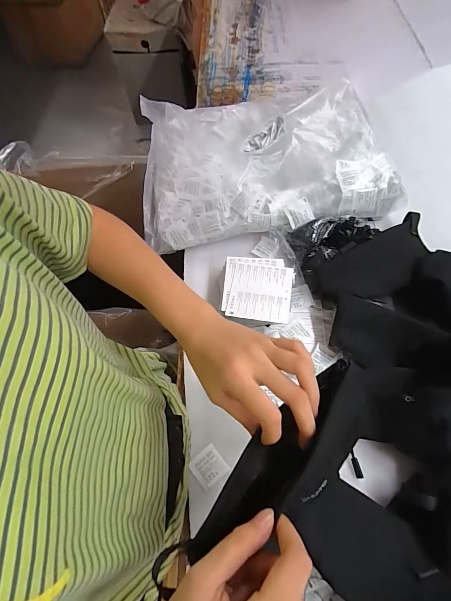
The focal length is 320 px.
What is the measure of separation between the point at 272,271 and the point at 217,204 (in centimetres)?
14.8

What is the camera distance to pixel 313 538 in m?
0.34

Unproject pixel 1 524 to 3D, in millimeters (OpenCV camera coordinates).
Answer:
(-125, 125, 178)

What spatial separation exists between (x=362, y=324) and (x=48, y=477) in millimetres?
396

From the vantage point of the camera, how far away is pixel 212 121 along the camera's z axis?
24.87 inches

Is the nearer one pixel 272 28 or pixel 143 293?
pixel 143 293

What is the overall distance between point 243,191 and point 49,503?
0.48 metres

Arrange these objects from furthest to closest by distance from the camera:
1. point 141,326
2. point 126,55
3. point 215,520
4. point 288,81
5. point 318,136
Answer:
point 126,55 → point 288,81 → point 141,326 → point 318,136 → point 215,520

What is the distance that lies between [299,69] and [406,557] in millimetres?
1070

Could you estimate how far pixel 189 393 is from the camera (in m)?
0.46

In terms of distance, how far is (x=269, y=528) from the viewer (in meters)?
0.21

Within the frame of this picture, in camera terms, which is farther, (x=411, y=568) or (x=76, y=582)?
(x=411, y=568)

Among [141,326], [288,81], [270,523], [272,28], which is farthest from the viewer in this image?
[272,28]

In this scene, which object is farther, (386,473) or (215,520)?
(386,473)

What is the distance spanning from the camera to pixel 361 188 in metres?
0.54

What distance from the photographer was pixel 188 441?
39.4 cm

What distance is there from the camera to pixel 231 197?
21.06 inches

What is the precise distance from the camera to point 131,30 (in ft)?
5.55

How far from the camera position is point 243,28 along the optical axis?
3.234ft

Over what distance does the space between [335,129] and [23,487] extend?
68.4 centimetres

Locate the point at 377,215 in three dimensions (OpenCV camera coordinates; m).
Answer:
(0.275, -0.155, 0.576)

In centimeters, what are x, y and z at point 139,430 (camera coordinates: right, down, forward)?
(-8.4, 12.6, 30.8)

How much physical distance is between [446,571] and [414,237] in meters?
0.43
